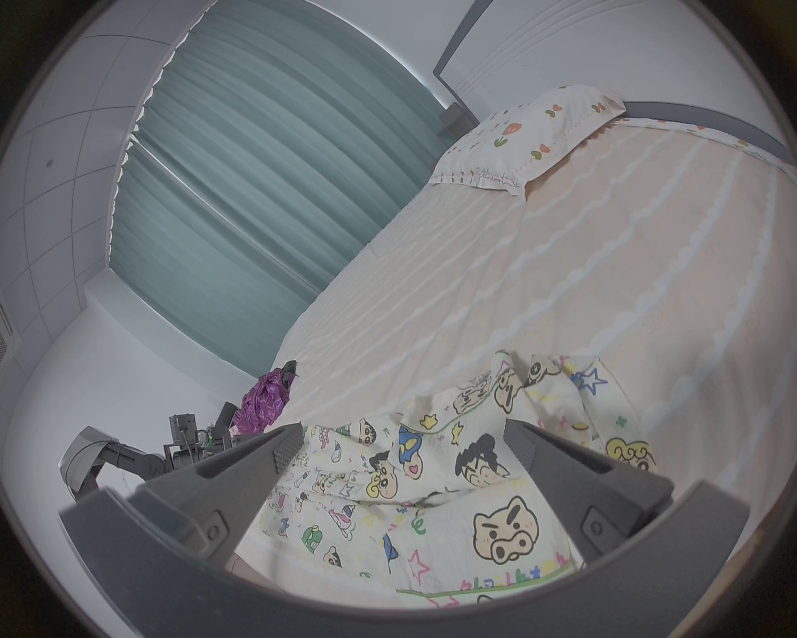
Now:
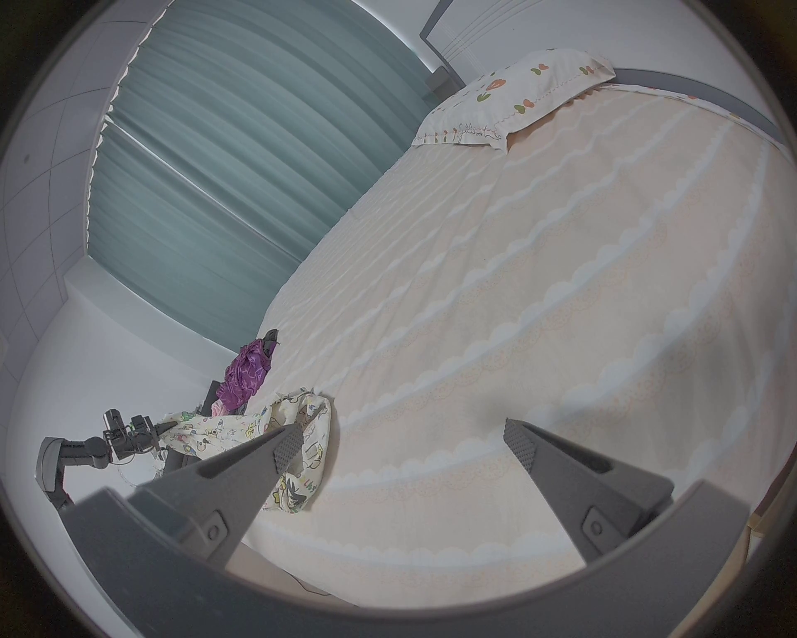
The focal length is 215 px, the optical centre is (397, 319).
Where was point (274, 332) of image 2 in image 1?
[293, 363]
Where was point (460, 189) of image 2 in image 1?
[481, 238]
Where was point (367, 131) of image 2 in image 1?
[384, 167]
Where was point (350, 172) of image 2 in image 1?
[368, 207]
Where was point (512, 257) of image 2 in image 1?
[535, 318]
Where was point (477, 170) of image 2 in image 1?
[497, 219]
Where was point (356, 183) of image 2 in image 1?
[375, 217]
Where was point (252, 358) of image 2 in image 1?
[270, 388]
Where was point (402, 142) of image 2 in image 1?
[418, 180]
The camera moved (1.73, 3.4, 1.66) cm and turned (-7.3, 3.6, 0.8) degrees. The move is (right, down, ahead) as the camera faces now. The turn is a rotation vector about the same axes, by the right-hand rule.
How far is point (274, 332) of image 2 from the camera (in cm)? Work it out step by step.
Same point in image 1: (293, 363)
Lens distortion: too large to triangulate
Estimated depth ≈ 78.4 cm
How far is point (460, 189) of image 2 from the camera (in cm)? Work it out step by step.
Same point in image 1: (481, 238)
Lens distortion: too large to triangulate
Estimated depth ≈ 34.6 cm
